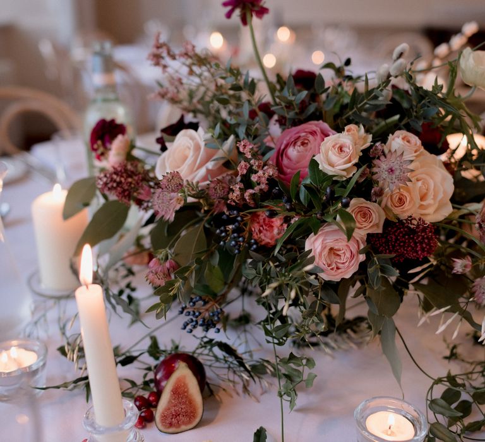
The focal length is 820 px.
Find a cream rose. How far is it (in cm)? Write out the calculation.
Pixel: (194, 157)
Opposite edges: (158, 160), (237, 154)
Size in pixels = sqrt((237 - 158)^2 + (160 - 154)^2) = 79 px
Actual size ≈ 7.2 cm
Depth = focal length * actual size / size in pixels = 820 * 7.2 / 79 = 74.7 cm
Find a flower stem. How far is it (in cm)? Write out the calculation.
Pixel: (258, 55)
Opposite edges: (245, 12), (273, 103)
Size in pixels = sqrt((273 - 245)^2 + (103 - 12)^2) = 95 px
Actual size ≈ 9.2 cm
Depth = focal length * actual size / size in pixels = 820 * 9.2 / 95 = 79.4 cm
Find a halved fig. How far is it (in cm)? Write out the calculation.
Pixel: (179, 402)
Opposite edges: (172, 432), (187, 365)
Size in pixels = sqrt((187 - 172)^2 + (432 - 365)^2) = 69 px
Actual size ≈ 5.8 cm
Depth = focal length * actual size / size in pixels = 820 * 5.8 / 69 = 68.9 cm
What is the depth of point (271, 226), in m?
0.70
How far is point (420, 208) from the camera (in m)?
0.69
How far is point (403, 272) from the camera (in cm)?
72.4
